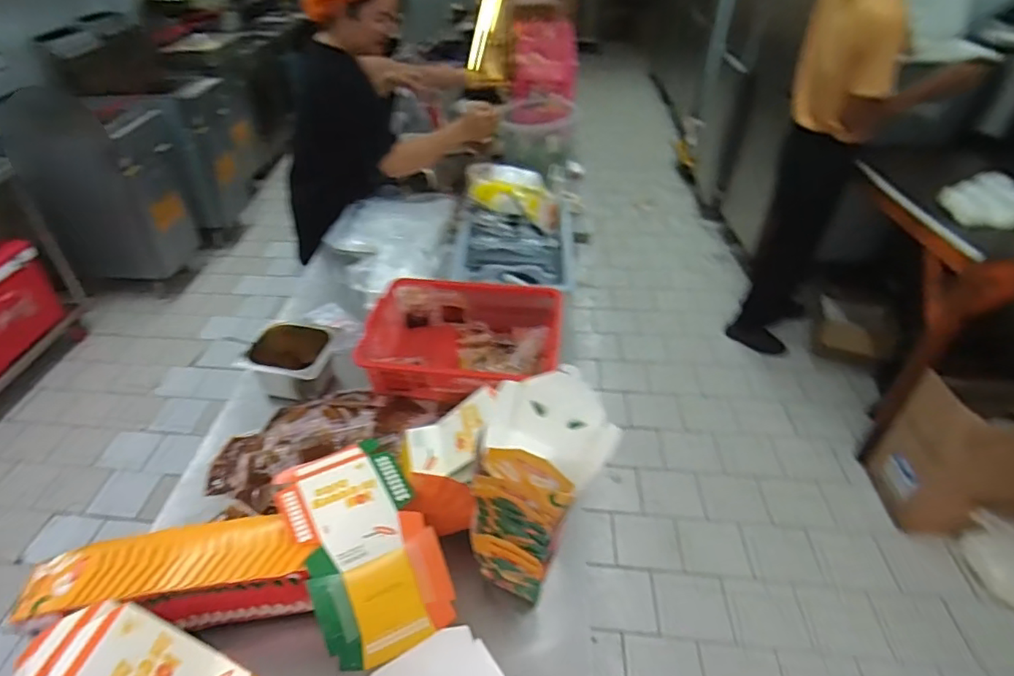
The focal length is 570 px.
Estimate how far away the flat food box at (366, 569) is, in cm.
79.2
